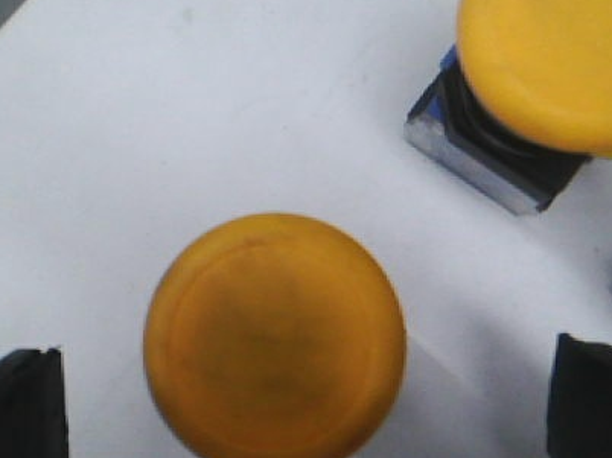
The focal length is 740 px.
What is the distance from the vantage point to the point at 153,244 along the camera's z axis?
0.184 m

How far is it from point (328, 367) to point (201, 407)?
0.019 meters

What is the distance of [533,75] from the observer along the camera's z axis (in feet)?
0.356

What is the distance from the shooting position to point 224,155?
7.33 inches

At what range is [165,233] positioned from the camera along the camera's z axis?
0.185 meters

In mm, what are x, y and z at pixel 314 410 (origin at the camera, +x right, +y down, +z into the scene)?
(1, 25, 104)

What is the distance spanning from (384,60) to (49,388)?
11.9 centimetres

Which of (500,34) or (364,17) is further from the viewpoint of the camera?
(364,17)

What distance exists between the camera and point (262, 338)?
105 millimetres

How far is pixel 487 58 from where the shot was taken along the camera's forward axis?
0.110 metres

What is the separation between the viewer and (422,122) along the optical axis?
6.45 inches

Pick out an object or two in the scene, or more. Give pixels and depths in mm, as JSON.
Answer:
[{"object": "white bench", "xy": [200, 60], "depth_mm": 189}, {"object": "yellow button", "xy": [276, 343], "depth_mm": 105}]

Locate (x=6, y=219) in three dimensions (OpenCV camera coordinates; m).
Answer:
(-0.075, -0.002, 0.187)

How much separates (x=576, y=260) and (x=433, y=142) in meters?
0.046

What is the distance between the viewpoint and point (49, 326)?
0.602ft

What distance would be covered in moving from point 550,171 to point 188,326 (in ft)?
0.268

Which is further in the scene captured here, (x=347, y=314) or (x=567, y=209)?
(x=567, y=209)
